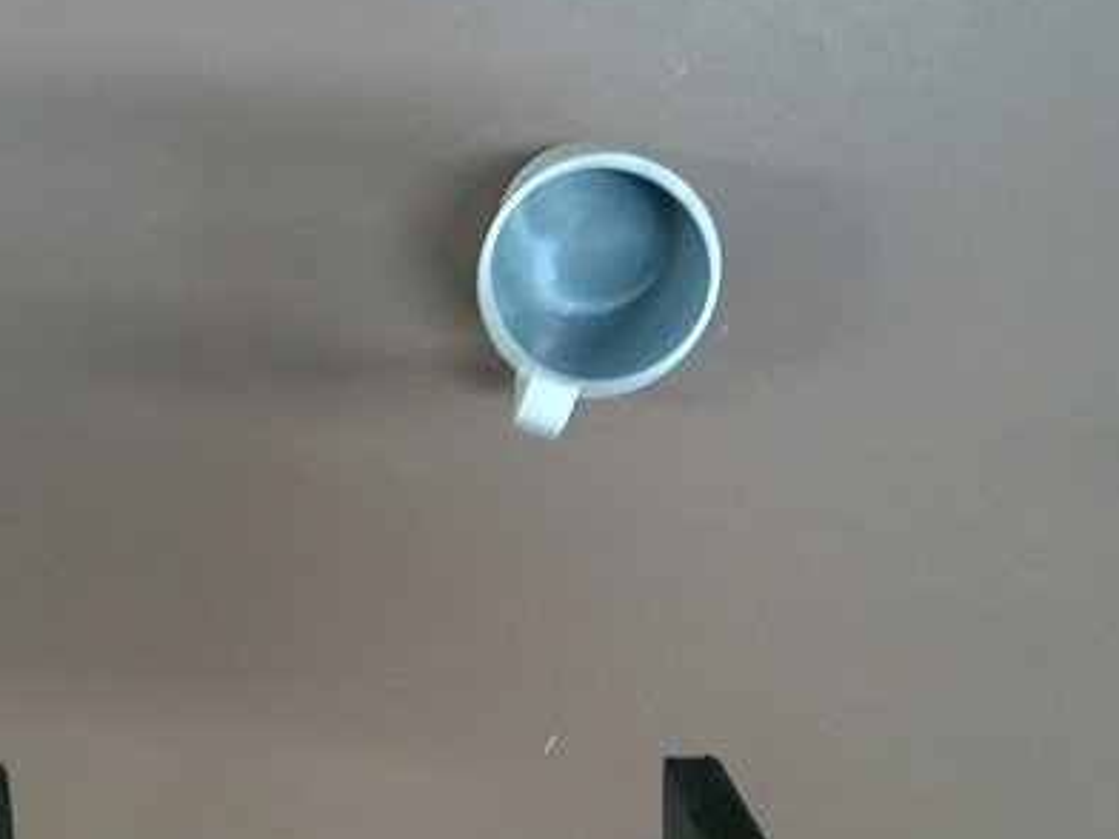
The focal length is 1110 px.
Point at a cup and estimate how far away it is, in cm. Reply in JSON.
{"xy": [600, 258], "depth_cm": 47.3}
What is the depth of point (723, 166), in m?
0.461
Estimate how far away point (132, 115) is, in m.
0.481
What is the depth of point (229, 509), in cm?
53.1
